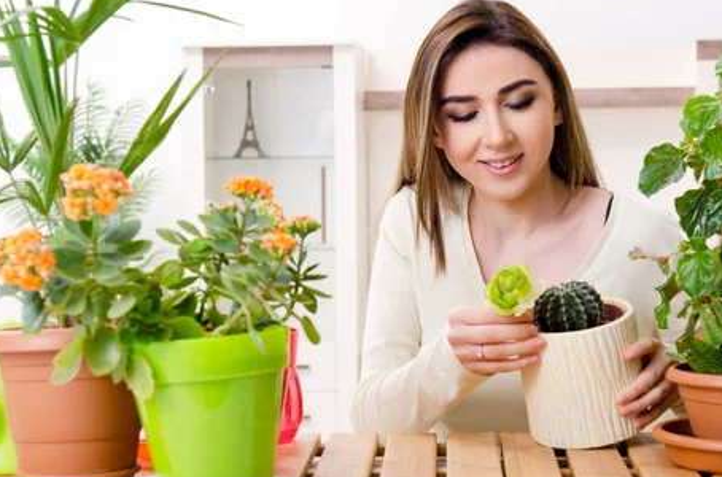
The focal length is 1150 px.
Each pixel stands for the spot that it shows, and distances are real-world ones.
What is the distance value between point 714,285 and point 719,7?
10.4 feet

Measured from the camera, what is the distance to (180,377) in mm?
1133

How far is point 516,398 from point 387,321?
293mm

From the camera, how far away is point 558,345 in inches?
57.9

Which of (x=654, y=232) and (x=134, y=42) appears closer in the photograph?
(x=654, y=232)

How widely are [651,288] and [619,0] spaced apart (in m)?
2.35

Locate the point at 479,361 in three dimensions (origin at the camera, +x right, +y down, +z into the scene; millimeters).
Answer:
(169, 176, 1640)

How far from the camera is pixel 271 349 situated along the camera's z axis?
1.17m

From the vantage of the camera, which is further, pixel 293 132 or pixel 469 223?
pixel 293 132

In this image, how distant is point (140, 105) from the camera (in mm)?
4518

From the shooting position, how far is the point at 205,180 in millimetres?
4226

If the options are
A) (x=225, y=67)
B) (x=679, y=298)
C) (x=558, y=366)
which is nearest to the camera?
(x=558, y=366)

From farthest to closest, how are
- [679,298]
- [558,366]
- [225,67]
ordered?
[225,67]
[679,298]
[558,366]

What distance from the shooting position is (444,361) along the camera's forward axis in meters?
1.79

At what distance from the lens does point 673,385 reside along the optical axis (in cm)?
152

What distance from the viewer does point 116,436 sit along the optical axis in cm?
127

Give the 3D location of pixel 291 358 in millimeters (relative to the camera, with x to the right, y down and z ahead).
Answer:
(-92, 160, 1538)

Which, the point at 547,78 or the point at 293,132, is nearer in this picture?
the point at 547,78

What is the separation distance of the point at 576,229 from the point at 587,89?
193cm

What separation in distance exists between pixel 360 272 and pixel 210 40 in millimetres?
1071

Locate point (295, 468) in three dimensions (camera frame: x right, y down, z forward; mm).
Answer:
(-80, 279, 1399)

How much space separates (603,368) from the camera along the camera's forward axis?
4.85 ft

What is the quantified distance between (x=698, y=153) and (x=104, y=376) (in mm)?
735
